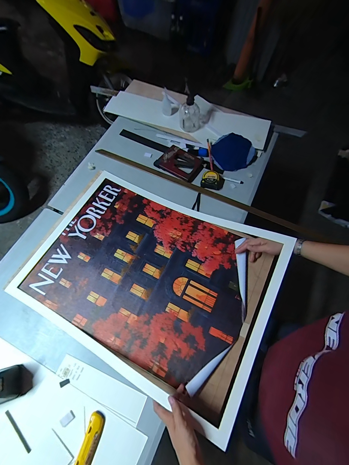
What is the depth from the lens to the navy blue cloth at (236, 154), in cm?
89.0
